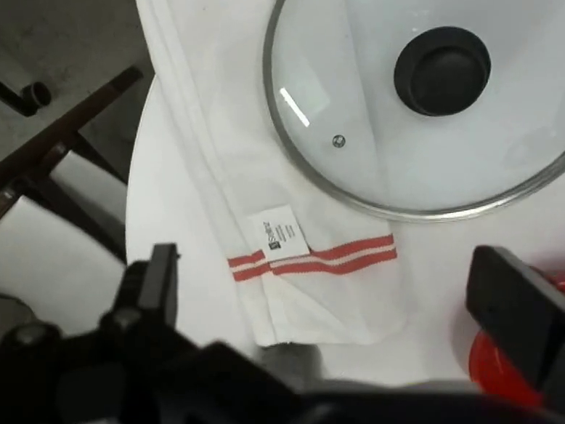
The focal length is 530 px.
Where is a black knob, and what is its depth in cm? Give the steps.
Pixel: (444, 59)
Opposite edges: (395, 71), (489, 71)
Span in pixels = 489 - 395 = 94 px
Physical span ≈ 5.7 cm
Distance = focal length · physical span / span in pixels = 530 · 5.7 / 94 = 32.1 cm
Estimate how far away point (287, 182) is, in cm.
44.7
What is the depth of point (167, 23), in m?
0.416
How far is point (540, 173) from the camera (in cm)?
40.6
